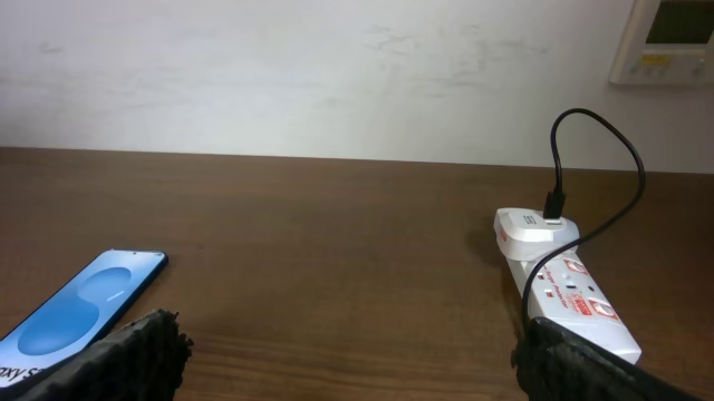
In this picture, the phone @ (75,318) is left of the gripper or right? left
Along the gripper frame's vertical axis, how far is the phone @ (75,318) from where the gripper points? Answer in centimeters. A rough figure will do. down 15
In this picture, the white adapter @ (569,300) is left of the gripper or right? right
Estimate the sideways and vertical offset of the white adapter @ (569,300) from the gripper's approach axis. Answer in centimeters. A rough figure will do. right 18, down 13
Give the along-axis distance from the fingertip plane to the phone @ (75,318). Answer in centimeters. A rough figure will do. 16
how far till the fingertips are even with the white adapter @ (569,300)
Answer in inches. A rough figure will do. 7
